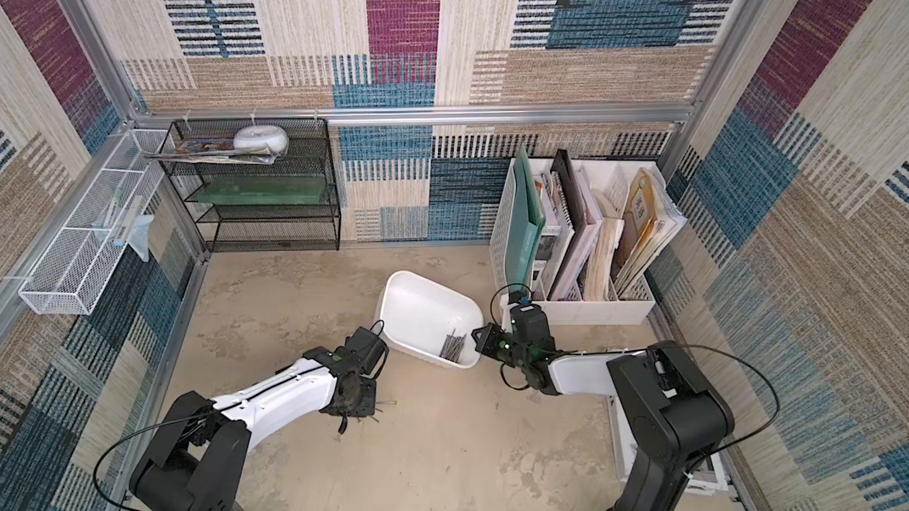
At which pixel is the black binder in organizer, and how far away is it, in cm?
(562, 168), 94.3 cm
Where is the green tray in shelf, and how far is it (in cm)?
(266, 191), 96.3 cm
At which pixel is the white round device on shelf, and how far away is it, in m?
(254, 137), 0.911 m
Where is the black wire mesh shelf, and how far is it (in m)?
(247, 185), 1.089 m
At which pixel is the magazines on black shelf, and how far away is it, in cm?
(262, 146), 80.3 cm
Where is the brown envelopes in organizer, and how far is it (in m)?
(653, 221), 0.908 m
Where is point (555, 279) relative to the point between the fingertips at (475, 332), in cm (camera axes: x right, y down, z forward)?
16.4, -11.9, -4.3
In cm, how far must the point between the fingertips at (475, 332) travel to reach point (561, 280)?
21.5
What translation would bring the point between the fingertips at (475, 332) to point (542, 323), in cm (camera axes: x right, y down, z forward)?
7.9, -3.9, -21.9
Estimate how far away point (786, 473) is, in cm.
77.7
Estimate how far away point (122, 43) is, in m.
0.842
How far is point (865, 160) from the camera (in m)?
0.629
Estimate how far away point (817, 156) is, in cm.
69.8
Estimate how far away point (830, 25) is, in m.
0.674
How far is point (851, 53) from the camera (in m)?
0.644
